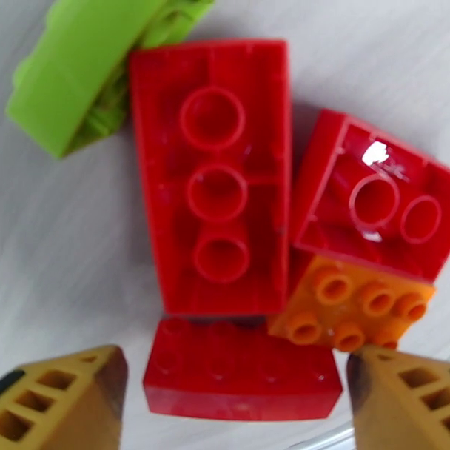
Input: When shrinking the frame from the right edge only, which survives the crop longest, the short red lego @ (242, 370) or the light green lego @ (79, 70)?
Output: the light green lego
Input: Would the right arm have the shorter reach to the light green lego @ (79, 70), if arms stood at the photo's left and right edges?
Output: no
Input: With the camera turning leftward, would whatever is at the centre of the current view leave the shot earlier or later than the orange lego @ (352, 308)?
Output: later
Input: If the orange lego @ (352, 308) were moved to the other side of the short red lego @ (242, 370), which way would it travel in the picture, left or right?
Output: left
Input: In standard image coordinates, where y grows downward, which of the orange lego @ (352, 308) or the long red lego @ (216, 178) has the smaller y value?
Output: the long red lego
